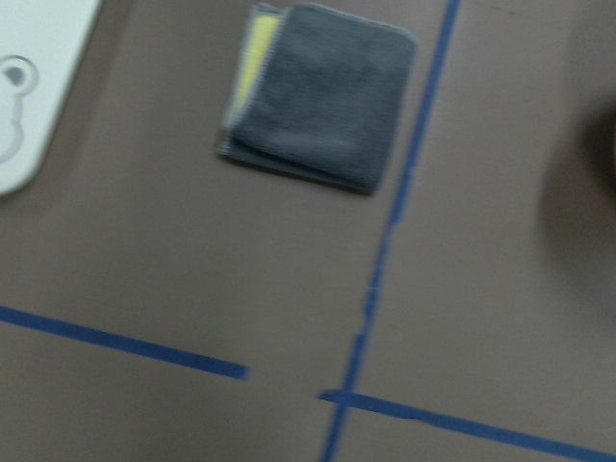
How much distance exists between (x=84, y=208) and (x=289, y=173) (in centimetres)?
14.7

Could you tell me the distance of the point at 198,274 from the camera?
1.035ft

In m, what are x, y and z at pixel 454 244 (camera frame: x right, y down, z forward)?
(0.109, 0.012, 0.334)

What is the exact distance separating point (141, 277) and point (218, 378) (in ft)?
0.291

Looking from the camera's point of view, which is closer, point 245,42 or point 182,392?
point 182,392

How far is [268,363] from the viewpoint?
31.3 cm

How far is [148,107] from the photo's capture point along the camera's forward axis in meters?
0.325

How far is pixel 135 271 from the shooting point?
1.023 ft

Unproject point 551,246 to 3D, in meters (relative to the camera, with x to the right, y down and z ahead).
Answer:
(0.186, 0.013, 0.341)

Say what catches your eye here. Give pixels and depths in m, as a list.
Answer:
- grey cloth (323, 97): 0.326 m

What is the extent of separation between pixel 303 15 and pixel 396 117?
105mm

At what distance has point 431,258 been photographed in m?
0.331

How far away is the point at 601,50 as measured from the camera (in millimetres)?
365

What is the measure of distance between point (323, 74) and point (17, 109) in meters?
0.220

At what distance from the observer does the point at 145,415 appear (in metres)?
0.302

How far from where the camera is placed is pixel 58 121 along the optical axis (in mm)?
318
